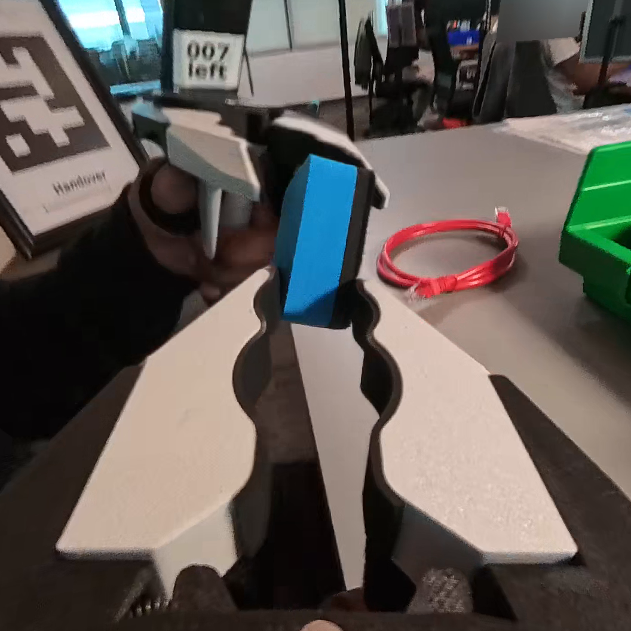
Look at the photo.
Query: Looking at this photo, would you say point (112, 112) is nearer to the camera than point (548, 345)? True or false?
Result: False.
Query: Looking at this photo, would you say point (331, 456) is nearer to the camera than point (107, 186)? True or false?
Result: True.
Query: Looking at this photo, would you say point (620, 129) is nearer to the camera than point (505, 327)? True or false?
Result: False.
